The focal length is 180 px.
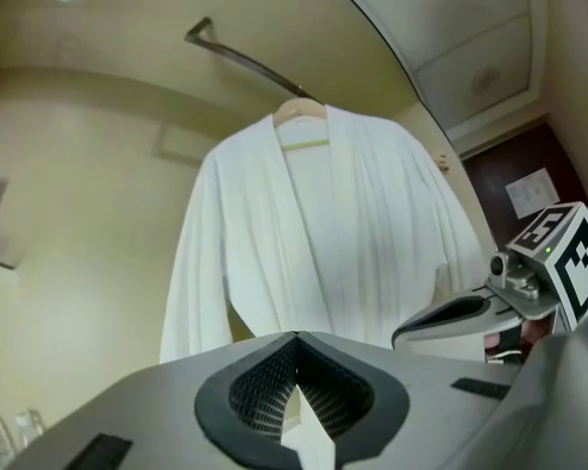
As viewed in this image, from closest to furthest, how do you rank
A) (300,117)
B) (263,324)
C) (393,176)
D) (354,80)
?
(263,324) → (393,176) → (300,117) → (354,80)

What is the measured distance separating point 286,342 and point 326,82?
30.91 inches

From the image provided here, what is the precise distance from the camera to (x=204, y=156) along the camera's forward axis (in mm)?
489

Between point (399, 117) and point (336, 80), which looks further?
point (399, 117)

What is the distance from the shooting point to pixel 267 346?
0.274 feet

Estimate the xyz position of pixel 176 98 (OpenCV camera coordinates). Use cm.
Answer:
(-40.4, -47.7, 47.4)

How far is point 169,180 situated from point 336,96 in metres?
0.664

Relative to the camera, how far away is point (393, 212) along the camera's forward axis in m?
0.264

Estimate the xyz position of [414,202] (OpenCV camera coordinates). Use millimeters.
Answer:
(200, -55, 265)

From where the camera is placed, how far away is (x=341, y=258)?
0.845ft

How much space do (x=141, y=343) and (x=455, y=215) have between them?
61.3 cm

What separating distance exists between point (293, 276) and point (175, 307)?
0.595 feet

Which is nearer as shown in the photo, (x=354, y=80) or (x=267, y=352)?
(x=267, y=352)

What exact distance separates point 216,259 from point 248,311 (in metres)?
0.092

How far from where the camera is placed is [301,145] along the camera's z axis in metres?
0.357

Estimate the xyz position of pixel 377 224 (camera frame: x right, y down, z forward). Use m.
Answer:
(0.128, -0.017, 0.261)

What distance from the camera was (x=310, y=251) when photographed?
266 mm

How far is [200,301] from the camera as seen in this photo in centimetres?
23.5

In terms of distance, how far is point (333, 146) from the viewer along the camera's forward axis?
0.327m

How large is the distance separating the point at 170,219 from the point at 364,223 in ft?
1.362

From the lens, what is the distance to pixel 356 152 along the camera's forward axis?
1.004 feet

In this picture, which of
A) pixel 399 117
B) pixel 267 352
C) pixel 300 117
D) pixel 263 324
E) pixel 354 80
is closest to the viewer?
pixel 267 352

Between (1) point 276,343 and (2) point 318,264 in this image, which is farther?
(2) point 318,264
